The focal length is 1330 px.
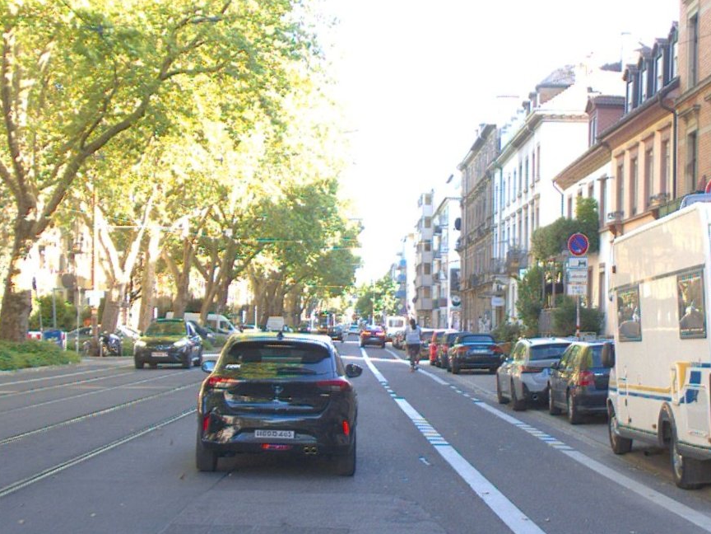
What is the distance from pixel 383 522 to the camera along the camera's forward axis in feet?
34.7

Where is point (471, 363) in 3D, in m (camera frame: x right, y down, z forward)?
(4.06, 3.23, 46.54)

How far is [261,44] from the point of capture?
4298cm

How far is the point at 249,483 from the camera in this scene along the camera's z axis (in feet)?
42.8

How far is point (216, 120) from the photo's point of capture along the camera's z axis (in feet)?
162

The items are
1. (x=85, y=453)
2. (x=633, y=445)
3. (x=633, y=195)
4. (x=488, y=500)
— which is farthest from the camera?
(x=633, y=195)

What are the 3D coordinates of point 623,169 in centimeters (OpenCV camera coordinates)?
(1004, -348, 4983)

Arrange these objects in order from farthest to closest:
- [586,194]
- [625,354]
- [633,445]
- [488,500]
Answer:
1. [586,194]
2. [633,445]
3. [625,354]
4. [488,500]

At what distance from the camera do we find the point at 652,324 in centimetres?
1493

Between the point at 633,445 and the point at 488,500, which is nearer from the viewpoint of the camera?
the point at 488,500

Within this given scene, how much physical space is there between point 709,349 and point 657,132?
32.1m

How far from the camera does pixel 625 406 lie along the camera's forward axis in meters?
16.9

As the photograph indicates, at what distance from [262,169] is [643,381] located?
59.7 metres

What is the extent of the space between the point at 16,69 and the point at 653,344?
127ft

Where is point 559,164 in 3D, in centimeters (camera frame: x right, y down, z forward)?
(1068, -507, 6943)

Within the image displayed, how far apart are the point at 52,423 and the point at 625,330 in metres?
8.85

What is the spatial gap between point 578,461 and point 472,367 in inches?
1196

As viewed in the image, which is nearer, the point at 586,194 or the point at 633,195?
the point at 633,195

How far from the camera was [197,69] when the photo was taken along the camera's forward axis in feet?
154

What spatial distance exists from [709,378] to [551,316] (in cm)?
4406

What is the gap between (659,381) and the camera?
14.7 metres

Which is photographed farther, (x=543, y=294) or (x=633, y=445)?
(x=543, y=294)

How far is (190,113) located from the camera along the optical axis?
47079mm
